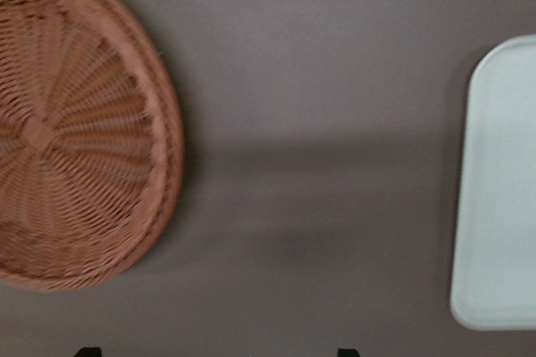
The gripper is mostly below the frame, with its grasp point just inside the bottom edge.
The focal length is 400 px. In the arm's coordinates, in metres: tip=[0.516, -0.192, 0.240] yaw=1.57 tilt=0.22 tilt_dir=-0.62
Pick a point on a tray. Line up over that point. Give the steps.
Tray: at (526, 182)
Going straight down, the gripper lands at: (270, 197)
Gap right in the image ≈ 0.228 m
Gap up in the image ≈ 0.021 m
Image right, in the arm's axes = (cos(yaw), sin(yaw)) = (cos(1.57), sin(1.57)) = (0.001, 1.000)
Image up, in the arm's axes = (-sin(yaw), cos(yaw)) = (-1.000, 0.001)
Move = gap right * image right + gap up * image up = 0.228 * (0.001, 1.000) + 0.021 * (-1.000, 0.001) = (-0.021, 0.228) m
Goal = tip + move = (0.516, -0.192) + (-0.021, 0.228) = (0.495, 0.036) m
Length of the move = sqrt((-0.021)^2 + 0.228^2) = 0.229 m
Lined up before the move (within 0.02 m)? 0.229 >= 0.02, so no
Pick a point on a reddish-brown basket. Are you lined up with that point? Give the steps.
Reddish-brown basket: at (45, 140)
Going straight down, the gripper lands at: (270, 197)
Gap right in the image ≈ -0.219 m
Gap up in the image ≈ 0.055 m
Image right, in the arm's axes = (cos(yaw), sin(yaw)) = (cos(1.57), sin(1.57)) = (0.001, 1.000)
Image up, in the arm's axes = (-sin(yaw), cos(yaw)) = (-1.000, 0.001)
Move = gap right * image right + gap up * image up = -0.219 * (0.001, 1.000) + 0.055 * (-1.000, 0.001) = (-0.055, -0.219) m
Goal = tip + move = (0.516, -0.192) + (-0.055, -0.219) = (0.461, -0.411) m
Length of the move = sqrt((-0.055)^2 + (-0.219)^2) = 0.226 m
Lined up (within 0.02 m)? 0.226 >= 0.02, so no
